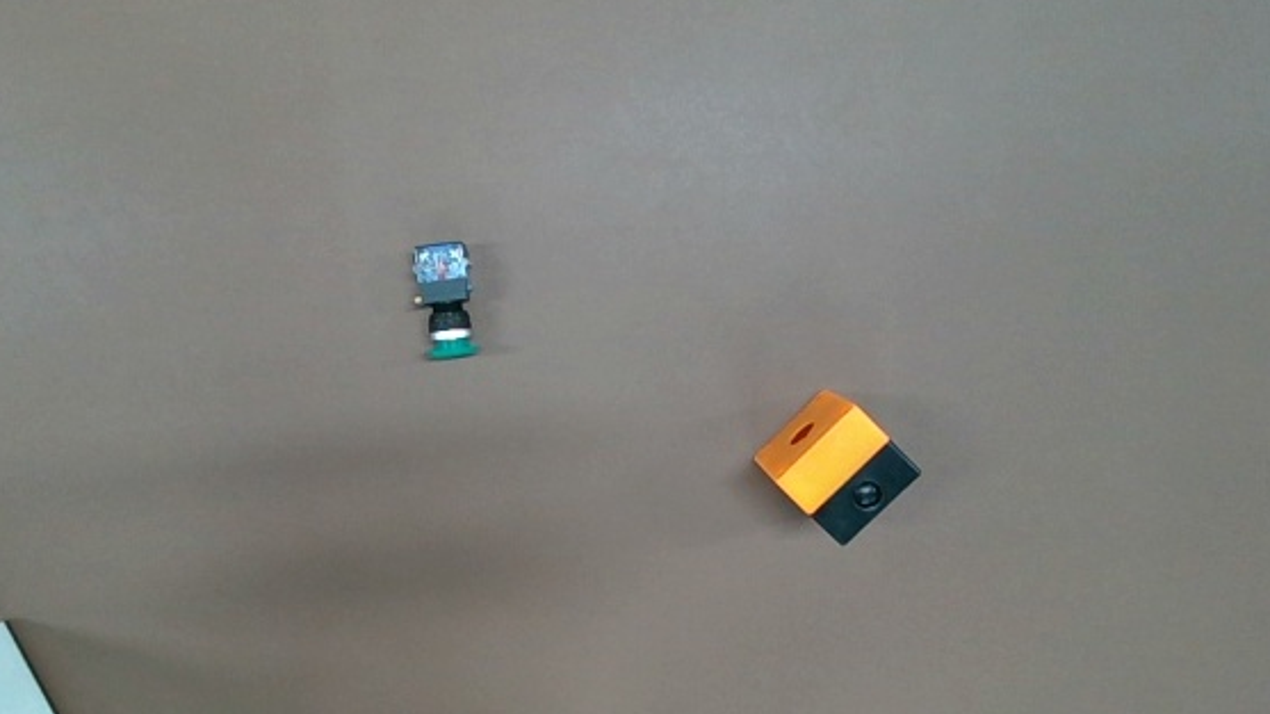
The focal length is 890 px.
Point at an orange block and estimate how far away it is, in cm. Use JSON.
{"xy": [828, 443], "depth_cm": 57.0}
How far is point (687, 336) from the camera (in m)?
0.633
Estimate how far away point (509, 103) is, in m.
0.605
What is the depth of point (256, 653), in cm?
68.7
